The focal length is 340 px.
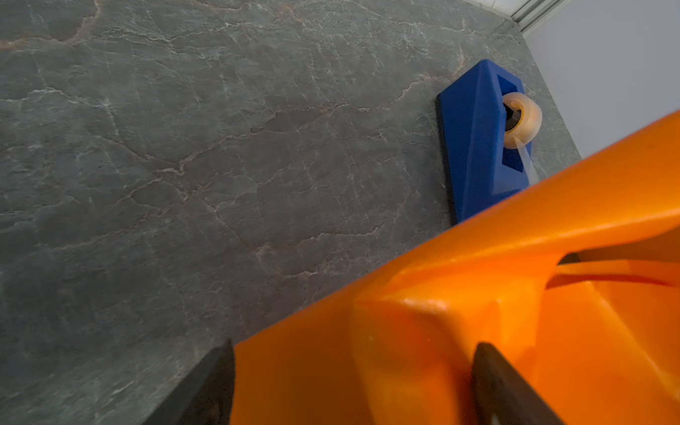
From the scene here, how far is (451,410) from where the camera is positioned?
0.09 m

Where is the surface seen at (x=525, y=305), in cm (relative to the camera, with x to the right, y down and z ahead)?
(5.5, 2.5, 10.3)

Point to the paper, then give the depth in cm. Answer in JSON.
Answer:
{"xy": [612, 190], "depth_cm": 8.7}

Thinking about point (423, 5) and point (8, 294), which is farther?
point (423, 5)

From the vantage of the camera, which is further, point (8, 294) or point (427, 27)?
point (427, 27)

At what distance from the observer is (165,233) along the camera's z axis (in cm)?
19.1

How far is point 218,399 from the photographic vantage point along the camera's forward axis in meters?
0.09

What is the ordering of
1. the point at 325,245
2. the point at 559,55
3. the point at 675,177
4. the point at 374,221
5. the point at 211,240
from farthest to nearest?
the point at 559,55, the point at 374,221, the point at 325,245, the point at 211,240, the point at 675,177

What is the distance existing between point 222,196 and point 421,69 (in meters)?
0.27

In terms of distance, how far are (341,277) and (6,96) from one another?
8.23 inches

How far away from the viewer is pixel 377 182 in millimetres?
284

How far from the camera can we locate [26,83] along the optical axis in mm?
177

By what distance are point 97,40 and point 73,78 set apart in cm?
3.0

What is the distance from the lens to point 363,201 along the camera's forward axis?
27.0cm

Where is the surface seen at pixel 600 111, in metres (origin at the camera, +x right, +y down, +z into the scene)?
(0.435, -0.158, 0.547)

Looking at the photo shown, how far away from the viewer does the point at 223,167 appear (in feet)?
0.72

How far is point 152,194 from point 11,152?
0.06m

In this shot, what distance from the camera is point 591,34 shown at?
0.54 m
